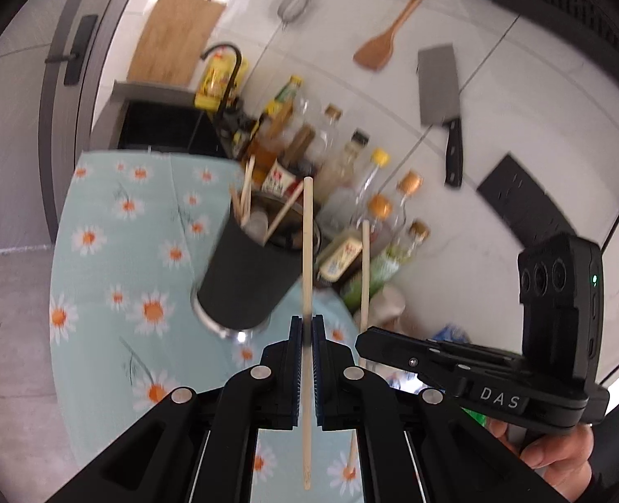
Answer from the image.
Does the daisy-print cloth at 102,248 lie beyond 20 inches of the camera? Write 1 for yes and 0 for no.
0
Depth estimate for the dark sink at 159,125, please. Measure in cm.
About 74 centimeters.
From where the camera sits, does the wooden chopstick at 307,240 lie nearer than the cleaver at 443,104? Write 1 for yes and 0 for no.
1
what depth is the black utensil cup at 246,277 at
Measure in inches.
About 10 inches.
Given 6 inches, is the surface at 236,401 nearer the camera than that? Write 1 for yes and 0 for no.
1
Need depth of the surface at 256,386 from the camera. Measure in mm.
About 70 millimeters.
